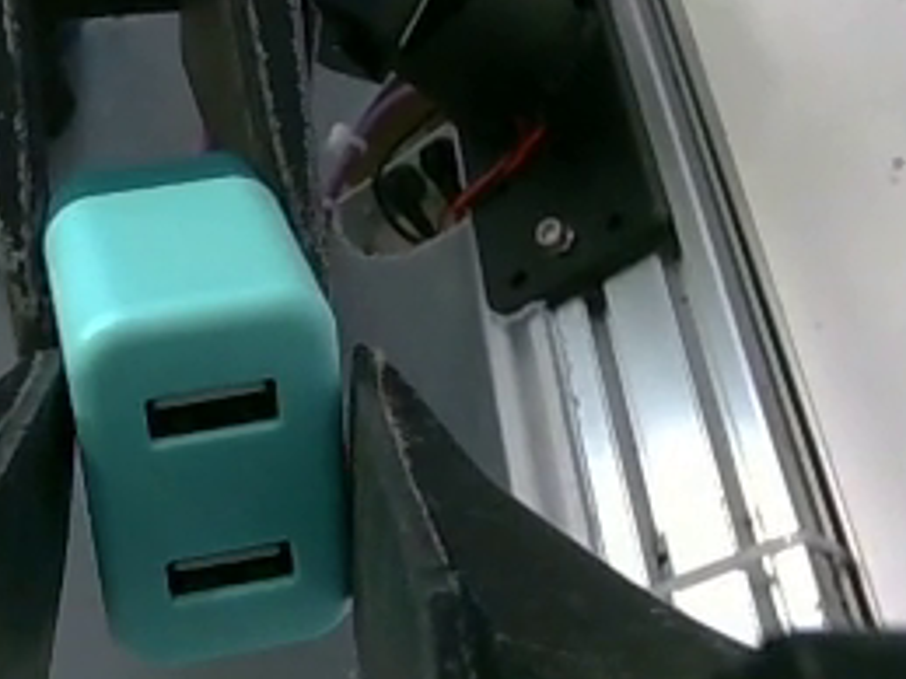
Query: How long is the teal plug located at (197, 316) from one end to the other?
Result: 0.053m.
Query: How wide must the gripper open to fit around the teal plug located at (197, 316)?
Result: 0.025m.
